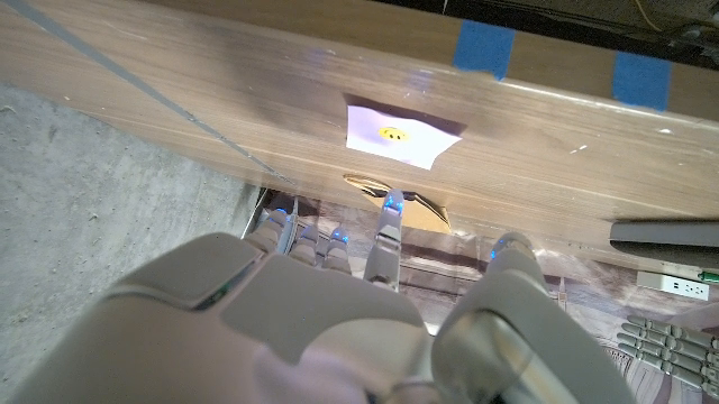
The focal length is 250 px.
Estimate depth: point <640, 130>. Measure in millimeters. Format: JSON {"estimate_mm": 119}
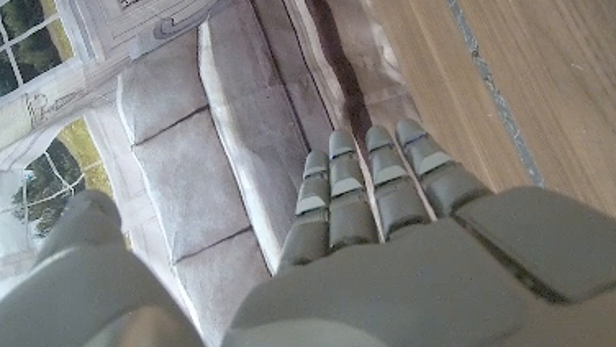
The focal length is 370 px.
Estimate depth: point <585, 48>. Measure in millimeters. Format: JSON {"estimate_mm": 192}
